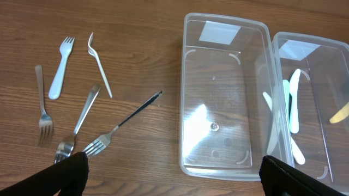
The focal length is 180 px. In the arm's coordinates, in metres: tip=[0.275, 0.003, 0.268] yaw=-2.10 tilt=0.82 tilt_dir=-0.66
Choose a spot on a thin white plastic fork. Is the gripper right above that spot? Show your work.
Thin white plastic fork: pixel (99, 65)
Where the gripper would land: (154, 163)
Error right in the picture ≈ -0.135 m
Error up in the picture ≈ 0.209 m
Picture right, in the arm's axes = (cos(yaw), sin(yaw)) = (cos(-2.10), sin(-2.10)) = (-0.505, -0.863)
Picture up, in the arm's axes = (-sin(yaw), cos(yaw)) = (0.863, -0.505)
Move = error right * picture right + error up * picture up = -0.135 * (-0.505, -0.863) + 0.209 * (0.863, -0.505) = (0.249, 0.011) m
Target = tip + move = (0.275, 0.003) + (0.249, 0.011) = (0.524, 0.014) m
Distance to move = sqrt(0.249^2 + 0.011^2) = 0.249 m
Lined up (within 0.02 m)? 0.249 >= 0.02, so no
